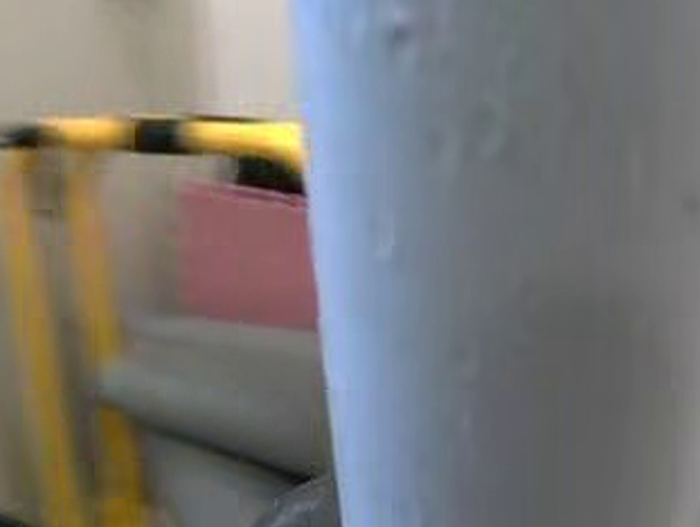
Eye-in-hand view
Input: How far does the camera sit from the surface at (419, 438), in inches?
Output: approx. 2.6 inches
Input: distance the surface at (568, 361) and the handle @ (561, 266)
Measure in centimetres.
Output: approx. 0.7 centimetres
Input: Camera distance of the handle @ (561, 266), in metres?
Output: approx. 0.063 metres
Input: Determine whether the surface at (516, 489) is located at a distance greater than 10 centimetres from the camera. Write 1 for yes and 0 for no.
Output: 0
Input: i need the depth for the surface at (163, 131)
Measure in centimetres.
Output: approx. 115.4 centimetres
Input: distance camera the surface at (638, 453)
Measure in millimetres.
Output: approx. 66 millimetres
